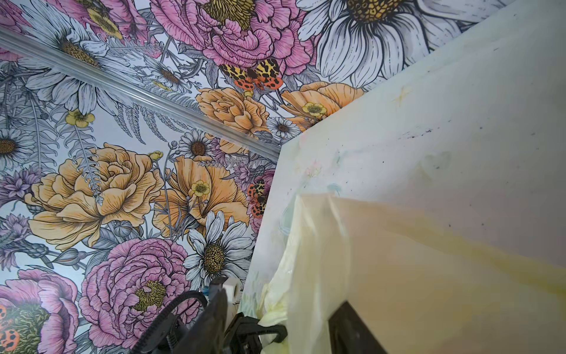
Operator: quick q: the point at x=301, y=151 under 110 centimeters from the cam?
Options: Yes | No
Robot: Yes
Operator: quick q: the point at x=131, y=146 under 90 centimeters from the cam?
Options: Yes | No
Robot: Yes
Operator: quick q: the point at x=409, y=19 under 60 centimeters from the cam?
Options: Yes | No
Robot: Yes
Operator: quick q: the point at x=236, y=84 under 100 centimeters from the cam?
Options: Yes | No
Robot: Yes
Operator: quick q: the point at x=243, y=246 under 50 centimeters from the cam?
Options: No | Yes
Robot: No
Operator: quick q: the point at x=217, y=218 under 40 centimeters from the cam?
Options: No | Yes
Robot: No
